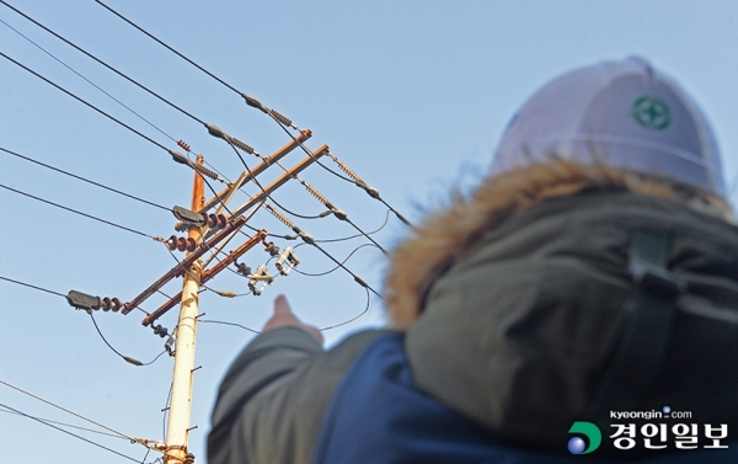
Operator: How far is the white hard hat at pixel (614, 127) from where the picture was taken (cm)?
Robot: 128.4 centimetres
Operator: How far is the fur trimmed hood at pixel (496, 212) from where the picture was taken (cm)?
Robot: 123.6 centimetres
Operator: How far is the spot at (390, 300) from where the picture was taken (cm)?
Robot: 132.2 centimetres
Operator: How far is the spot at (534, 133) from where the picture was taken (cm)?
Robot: 132.1 centimetres
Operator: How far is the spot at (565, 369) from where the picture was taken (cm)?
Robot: 111.1 centimetres
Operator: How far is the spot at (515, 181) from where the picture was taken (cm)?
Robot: 123.4 centimetres
